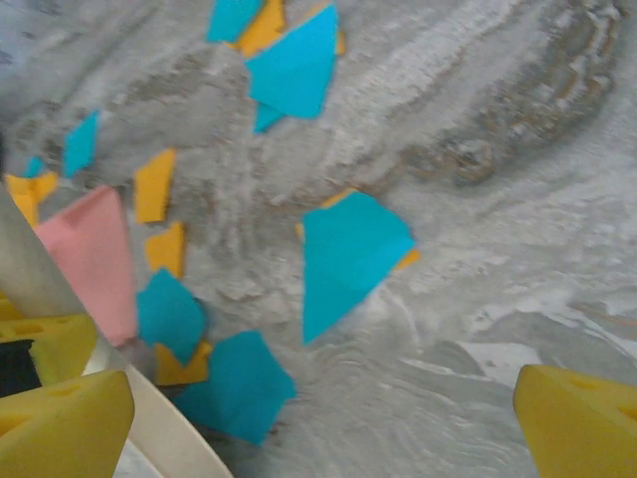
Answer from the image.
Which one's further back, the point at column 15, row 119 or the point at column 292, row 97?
point at column 15, row 119
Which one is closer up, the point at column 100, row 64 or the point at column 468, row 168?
point at column 468, row 168
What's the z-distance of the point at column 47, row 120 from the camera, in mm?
459
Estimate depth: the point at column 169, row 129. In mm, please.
330
